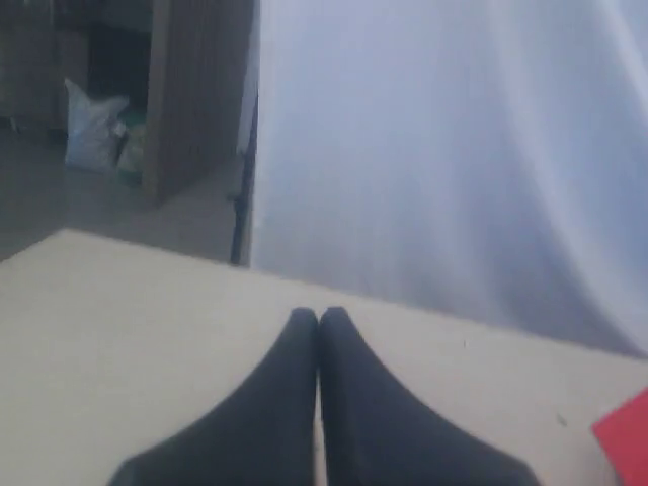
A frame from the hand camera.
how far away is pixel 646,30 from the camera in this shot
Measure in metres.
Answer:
0.945 metres.
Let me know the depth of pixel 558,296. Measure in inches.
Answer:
42.5 inches.
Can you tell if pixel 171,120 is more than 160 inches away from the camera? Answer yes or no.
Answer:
No.
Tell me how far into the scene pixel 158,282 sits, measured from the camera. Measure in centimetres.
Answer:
Close to 62.6 centimetres.
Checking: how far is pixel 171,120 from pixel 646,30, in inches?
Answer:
approx 86.0 inches
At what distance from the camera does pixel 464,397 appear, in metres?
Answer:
I'd say 0.541 metres.
